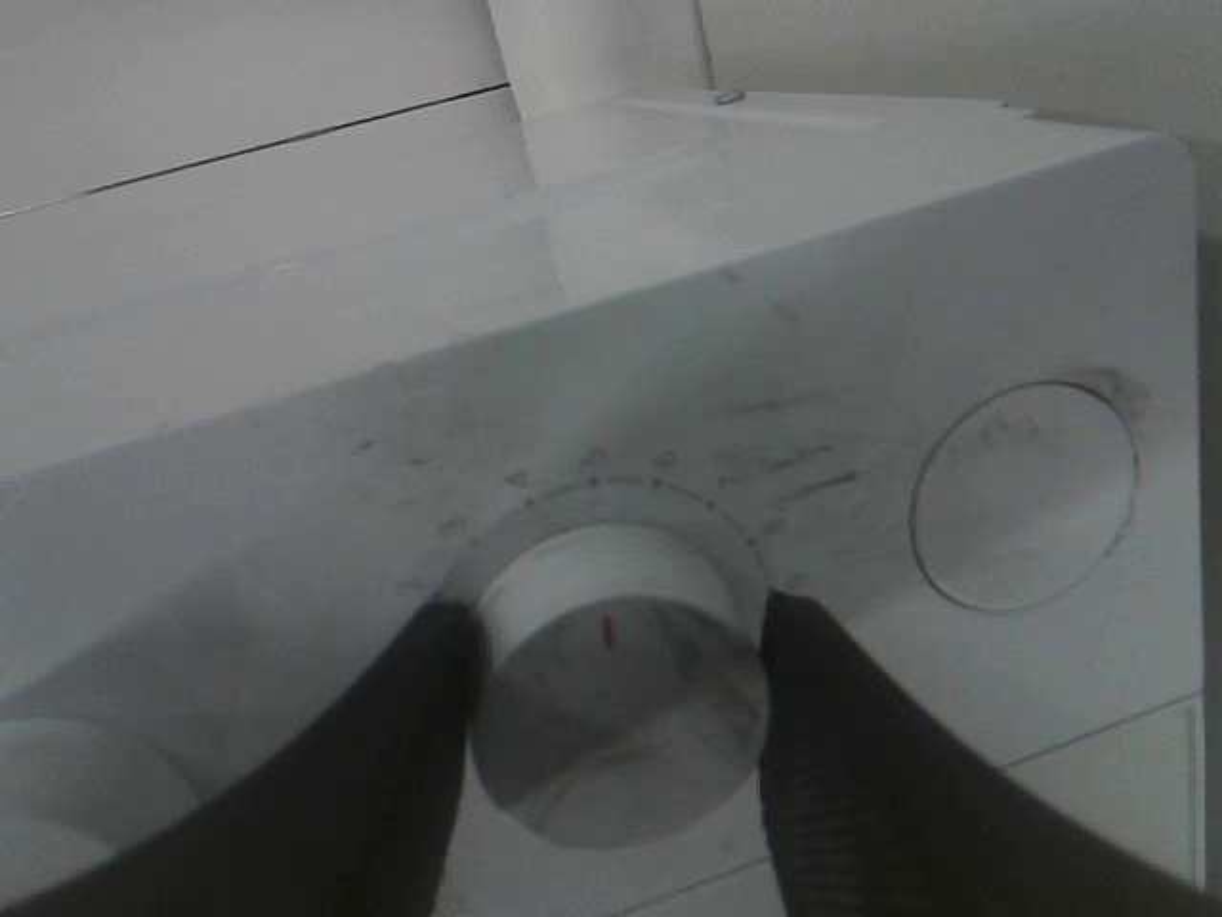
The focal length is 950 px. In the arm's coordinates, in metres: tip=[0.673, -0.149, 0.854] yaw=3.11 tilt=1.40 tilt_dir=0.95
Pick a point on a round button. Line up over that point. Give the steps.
Round button: pixel (1024, 491)
Going straight down, the gripper lands at: (612, 669)
Offset right in the image ≈ -0.006 m, ignoring height (the point only appears right of the landing spot because of the viewpoint)
Offset up in the image ≈ -0.008 m, ignoring height (the point only appears above the landing spot because of the viewpoint)
Image right, in the arm's axes = (cos(yaw), sin(yaw)) = (cos(3.11), sin(3.11)) = (-1.000, 0.032)
Image up, in the arm's axes = (-sin(yaw), cos(yaw)) = (-0.032, -1.000)
Move = offset right * image right + offset up * image up = -0.006 * (-1.000, 0.032) + (-0.008) * (-0.032, -1.000) = (0.006, 0.008) m
Goal = tip + move = (0.673, -0.149) + (0.006, 0.008) = (0.679, -0.141) m
Length of the move = sqrt(0.006^2 + 0.008^2) = 0.010 m
Lined up before moving (within 0.02 m)? 0.010 < 0.02, so yes
